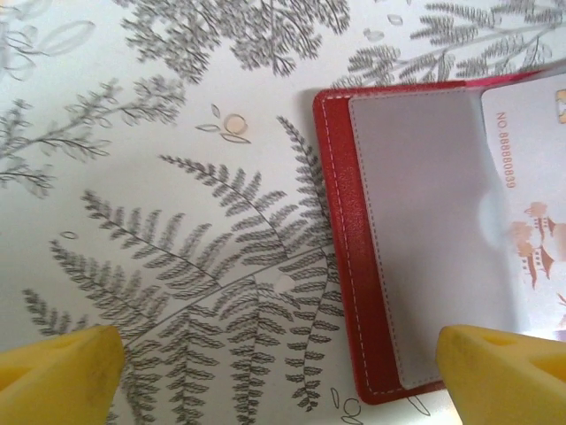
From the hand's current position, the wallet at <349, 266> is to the right.
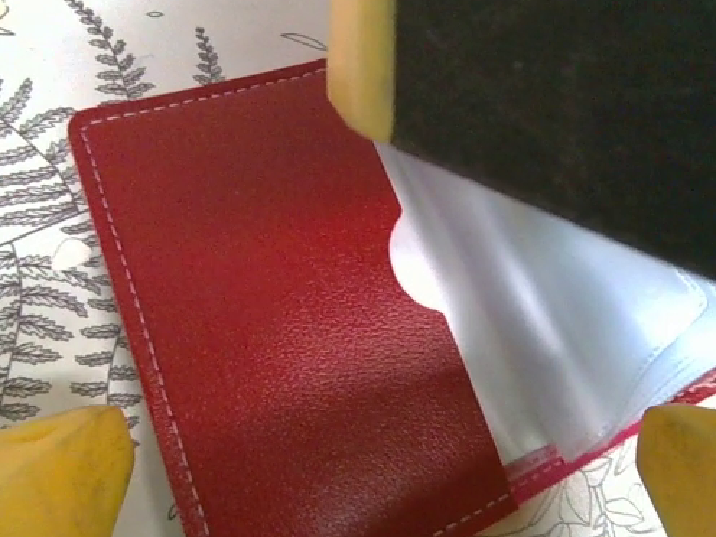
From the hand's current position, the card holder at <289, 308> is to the left.
